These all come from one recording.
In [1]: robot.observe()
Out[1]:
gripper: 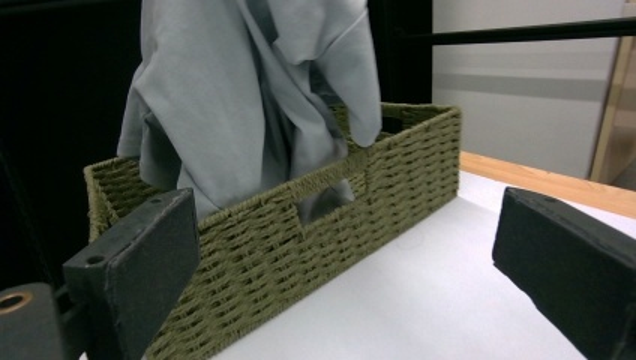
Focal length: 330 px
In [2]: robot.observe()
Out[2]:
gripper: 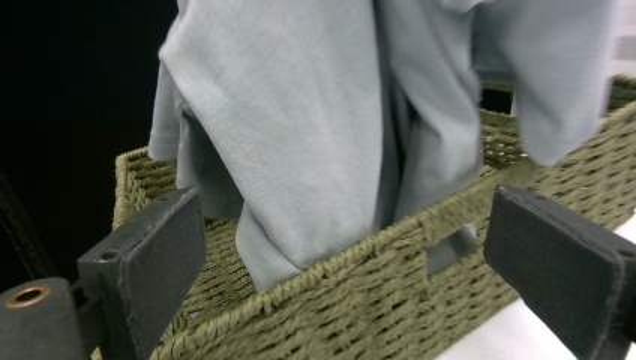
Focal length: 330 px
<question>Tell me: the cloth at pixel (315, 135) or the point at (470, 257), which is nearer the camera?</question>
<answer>That would be the cloth at pixel (315, 135).</answer>
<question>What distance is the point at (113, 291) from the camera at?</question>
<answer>It's 0.061 metres away.</answer>
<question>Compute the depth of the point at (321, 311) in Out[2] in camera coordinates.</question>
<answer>Close to 0.150 metres.</answer>
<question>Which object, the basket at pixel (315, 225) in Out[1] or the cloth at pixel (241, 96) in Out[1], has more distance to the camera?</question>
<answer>The basket lies farther out.</answer>
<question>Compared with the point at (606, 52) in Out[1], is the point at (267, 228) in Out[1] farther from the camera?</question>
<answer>Nope</answer>
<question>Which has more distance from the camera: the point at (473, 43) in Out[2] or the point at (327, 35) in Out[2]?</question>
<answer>The point at (473, 43) in Out[2].</answer>
